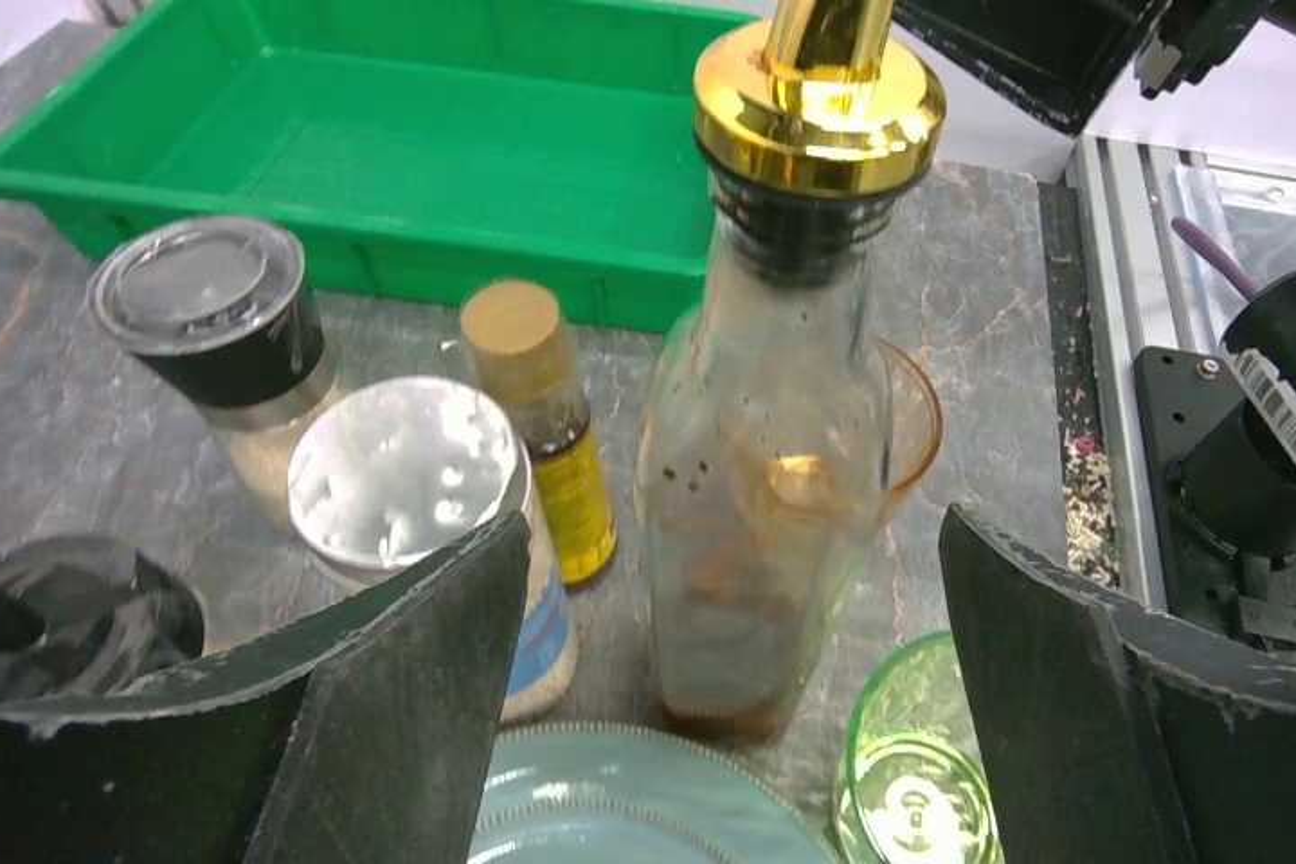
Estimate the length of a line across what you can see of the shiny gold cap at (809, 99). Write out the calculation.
True span ≈ 3.4 cm
Endpoints: (697, 99), (944, 99)
Span in pixels = 944 − 697 = 247 px
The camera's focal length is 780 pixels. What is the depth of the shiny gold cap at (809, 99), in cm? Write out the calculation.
Depth = focal length × true span ÷ span in pixels = 780 × 3.4 ÷ 247 = 10.7 cm
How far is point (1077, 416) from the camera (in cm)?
42.9
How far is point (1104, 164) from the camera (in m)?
0.543
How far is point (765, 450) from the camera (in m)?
0.148
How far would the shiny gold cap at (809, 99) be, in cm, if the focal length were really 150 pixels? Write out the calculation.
Depth = focal length × true span ÷ span in pixels = 150 × 3.4 ÷ 247 = 2.1 cm
